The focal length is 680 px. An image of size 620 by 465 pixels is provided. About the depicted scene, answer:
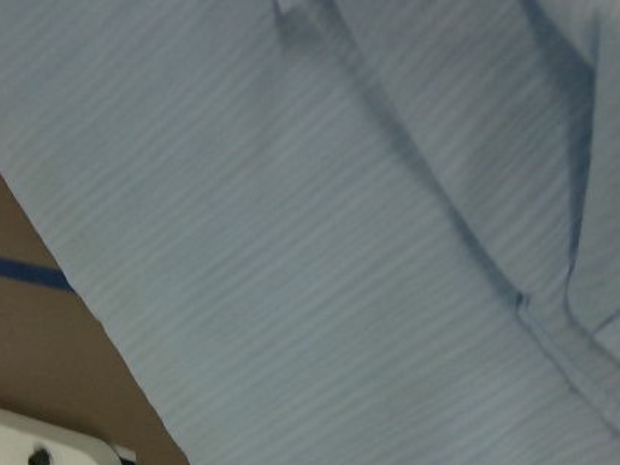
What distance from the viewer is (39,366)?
35.2 cm

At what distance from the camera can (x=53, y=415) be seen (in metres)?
0.355

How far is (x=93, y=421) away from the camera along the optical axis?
0.347 metres

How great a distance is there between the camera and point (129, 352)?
12.58 inches

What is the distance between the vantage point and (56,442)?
13.71 inches

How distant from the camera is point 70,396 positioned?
1.145 ft

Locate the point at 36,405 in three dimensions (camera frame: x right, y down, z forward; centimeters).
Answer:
(-14.8, 9.3, 35.8)

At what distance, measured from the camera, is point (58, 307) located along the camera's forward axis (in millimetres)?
341

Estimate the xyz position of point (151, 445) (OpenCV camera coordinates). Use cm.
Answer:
(-8.0, 10.8, 33.8)

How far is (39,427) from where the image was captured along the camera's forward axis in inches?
13.98

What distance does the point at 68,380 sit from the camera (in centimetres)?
34.7
